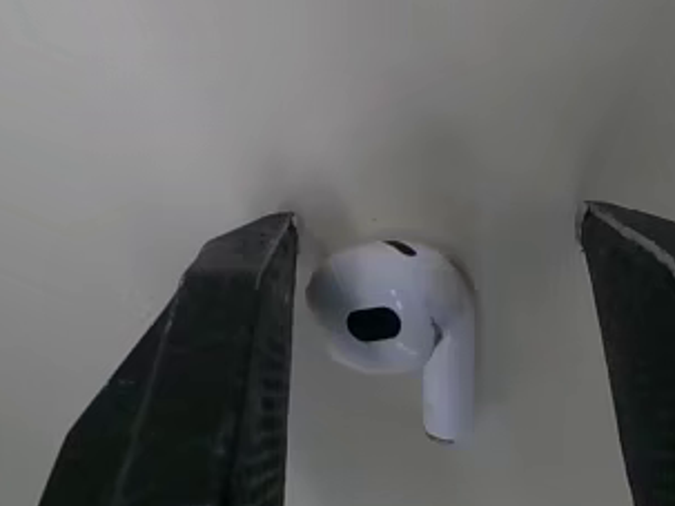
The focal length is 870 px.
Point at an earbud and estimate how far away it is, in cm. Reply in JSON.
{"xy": [390, 302], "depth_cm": 9.9}
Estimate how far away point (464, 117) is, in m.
0.10
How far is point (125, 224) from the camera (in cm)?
10.3
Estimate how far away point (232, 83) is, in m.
0.10
